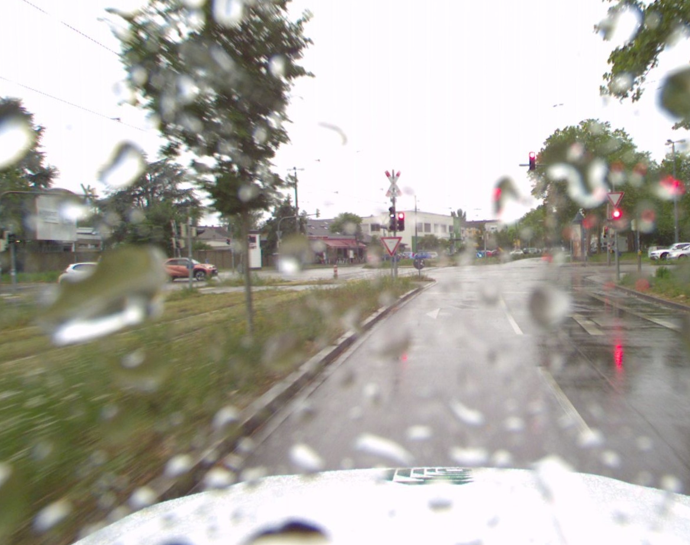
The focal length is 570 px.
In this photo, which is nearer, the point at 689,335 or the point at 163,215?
the point at 689,335

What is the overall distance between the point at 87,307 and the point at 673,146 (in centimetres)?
5057

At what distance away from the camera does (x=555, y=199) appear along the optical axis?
207ft

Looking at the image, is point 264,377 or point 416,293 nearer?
point 264,377

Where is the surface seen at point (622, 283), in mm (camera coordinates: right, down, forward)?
(10815, 407, 21037)

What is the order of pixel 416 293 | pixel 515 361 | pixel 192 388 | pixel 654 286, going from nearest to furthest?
pixel 192 388 → pixel 515 361 → pixel 654 286 → pixel 416 293

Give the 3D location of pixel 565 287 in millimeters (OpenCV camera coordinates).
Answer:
(8905, 574, 22024)

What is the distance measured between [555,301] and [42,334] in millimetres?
12851

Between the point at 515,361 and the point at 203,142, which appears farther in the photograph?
the point at 203,142

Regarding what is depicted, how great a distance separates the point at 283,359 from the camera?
759cm

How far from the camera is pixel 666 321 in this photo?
37.7 feet

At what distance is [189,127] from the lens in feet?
27.3

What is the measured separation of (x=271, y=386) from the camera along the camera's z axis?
648 cm

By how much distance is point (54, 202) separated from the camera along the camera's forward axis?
223 ft

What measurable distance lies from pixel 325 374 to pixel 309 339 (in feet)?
6.47

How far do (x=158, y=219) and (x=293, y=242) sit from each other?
49.0ft

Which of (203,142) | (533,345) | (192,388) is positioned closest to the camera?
(192,388)

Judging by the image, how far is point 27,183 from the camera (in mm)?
62907

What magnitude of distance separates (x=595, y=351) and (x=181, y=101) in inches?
266

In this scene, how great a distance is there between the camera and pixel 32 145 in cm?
6081

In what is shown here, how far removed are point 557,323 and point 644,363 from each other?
4.31m

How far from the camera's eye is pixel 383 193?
26.1 meters

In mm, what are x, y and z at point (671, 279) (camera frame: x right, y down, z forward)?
(10924, 250, 17841)
